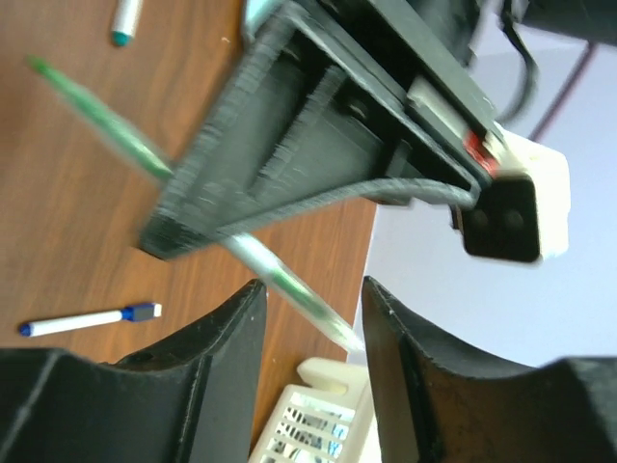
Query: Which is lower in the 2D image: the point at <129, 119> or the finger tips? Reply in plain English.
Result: In the 2D image, the finger tips appear lower than the point at <129, 119>.
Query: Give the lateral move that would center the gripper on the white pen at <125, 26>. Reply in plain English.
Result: The left/right gap between the gripper fingers and the white pen at <125, 26> measures 0.151 m left.
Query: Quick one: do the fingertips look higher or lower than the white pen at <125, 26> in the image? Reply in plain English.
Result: In the image, the fingertips appear lower than the white pen at <125, 26>.
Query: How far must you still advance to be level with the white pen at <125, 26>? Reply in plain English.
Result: Looking down the gripper's axis, the fingertips are behind the white pen at <125, 26> by 0.239 m.
